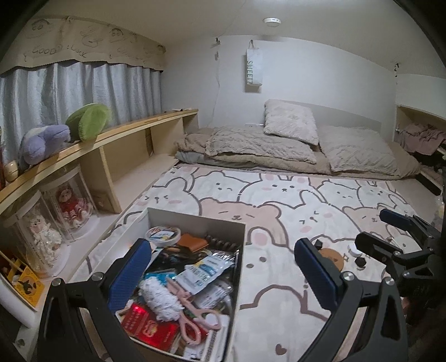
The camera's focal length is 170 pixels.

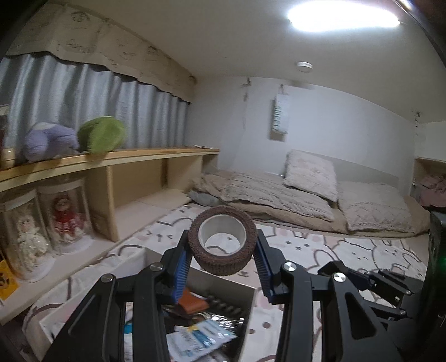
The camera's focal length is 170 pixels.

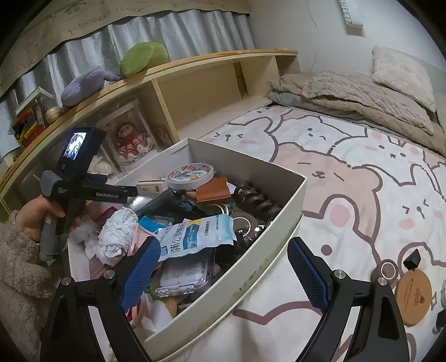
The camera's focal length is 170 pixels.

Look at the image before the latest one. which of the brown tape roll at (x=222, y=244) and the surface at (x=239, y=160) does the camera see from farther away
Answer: The more distant is the surface at (x=239, y=160).
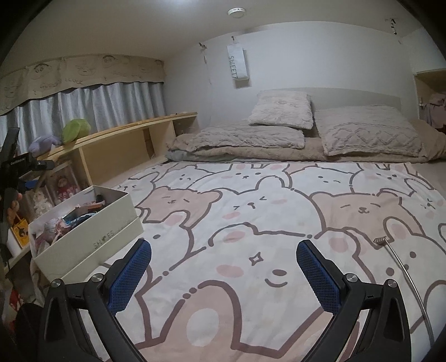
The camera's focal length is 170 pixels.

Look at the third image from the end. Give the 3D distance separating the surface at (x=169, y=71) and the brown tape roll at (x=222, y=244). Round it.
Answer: It comes to 112 cm.
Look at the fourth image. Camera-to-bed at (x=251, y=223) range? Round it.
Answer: Estimated at 40 cm.
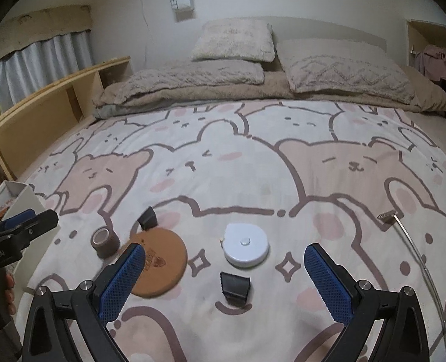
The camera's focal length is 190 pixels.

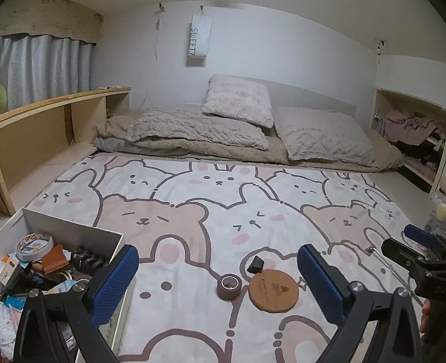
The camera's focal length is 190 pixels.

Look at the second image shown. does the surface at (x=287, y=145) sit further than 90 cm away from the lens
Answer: Yes.
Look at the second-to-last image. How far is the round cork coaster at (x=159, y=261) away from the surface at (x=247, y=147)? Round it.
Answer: Best guess: 27 cm.
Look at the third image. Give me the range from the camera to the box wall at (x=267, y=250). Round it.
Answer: Somewhere near 18 cm.
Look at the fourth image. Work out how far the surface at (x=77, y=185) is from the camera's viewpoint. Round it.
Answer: Somewhere near 61 cm.
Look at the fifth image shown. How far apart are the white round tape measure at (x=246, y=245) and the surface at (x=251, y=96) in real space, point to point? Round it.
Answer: They're about 61 cm apart.
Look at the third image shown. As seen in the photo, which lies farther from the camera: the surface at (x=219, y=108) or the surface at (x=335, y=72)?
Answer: The more distant is the surface at (x=219, y=108).
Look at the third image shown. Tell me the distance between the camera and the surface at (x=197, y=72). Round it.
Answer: I'd say 71 cm.
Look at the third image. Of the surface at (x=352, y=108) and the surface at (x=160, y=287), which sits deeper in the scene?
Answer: The surface at (x=352, y=108) lies farther out.
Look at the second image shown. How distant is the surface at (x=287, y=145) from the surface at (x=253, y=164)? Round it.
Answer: About 31 cm.
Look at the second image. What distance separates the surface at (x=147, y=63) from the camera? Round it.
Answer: Close to 71 cm.
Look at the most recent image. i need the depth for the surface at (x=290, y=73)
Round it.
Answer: Depth: 110 cm.
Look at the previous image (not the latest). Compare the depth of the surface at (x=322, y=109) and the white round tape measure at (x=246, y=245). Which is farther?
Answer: Looks like the surface at (x=322, y=109).
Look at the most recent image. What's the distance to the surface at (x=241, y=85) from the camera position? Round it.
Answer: That's 98 cm.
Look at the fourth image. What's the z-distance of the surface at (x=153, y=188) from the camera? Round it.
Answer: Roughly 71 cm from the viewpoint.
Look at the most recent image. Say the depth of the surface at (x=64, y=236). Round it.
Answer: Roughly 24 cm from the viewpoint.
